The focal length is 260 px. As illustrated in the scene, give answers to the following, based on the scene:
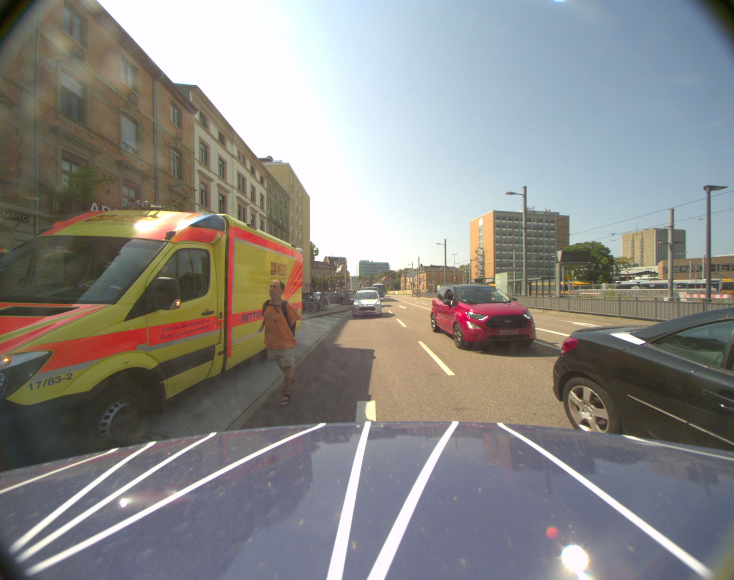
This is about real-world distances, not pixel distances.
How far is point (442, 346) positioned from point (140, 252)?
6635 mm

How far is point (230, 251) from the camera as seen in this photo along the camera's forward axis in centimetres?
394

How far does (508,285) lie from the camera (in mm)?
41561

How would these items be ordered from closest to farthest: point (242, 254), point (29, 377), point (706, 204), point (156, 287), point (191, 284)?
point (29, 377) < point (191, 284) < point (156, 287) < point (242, 254) < point (706, 204)

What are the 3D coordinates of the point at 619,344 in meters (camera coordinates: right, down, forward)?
(2.57, 0.53, 2.64)

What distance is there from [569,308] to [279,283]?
1562 centimetres

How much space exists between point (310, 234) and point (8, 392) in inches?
2297

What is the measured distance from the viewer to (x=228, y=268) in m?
3.92

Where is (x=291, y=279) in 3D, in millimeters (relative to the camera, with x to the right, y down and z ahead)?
(-1950, -339, 6562)

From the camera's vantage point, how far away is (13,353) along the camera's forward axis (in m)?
1.82

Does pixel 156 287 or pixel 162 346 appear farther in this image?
pixel 156 287

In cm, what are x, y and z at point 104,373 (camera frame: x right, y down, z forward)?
(-230, 70, 224)

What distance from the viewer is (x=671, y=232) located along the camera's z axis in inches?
726

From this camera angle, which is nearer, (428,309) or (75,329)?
(75,329)

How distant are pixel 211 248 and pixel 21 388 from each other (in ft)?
7.32

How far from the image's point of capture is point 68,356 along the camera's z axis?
2.00 m

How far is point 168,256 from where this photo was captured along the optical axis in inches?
117

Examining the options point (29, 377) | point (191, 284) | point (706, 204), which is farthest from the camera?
point (706, 204)

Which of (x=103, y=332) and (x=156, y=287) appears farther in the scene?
(x=156, y=287)

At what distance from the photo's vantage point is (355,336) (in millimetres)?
9315

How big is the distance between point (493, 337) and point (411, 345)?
8.20 ft

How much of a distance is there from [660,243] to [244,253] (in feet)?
89.3

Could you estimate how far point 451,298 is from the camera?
791 centimetres
